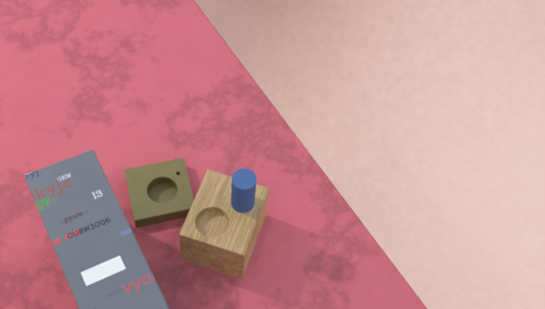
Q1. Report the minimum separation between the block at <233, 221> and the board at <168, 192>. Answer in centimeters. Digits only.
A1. 0.4

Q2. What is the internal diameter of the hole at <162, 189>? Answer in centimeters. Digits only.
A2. 3.6

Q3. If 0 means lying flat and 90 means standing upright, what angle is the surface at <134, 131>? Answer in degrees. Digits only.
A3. 0

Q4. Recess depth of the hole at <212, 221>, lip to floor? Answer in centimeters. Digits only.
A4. 1.1

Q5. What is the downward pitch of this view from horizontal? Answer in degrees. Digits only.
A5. 56

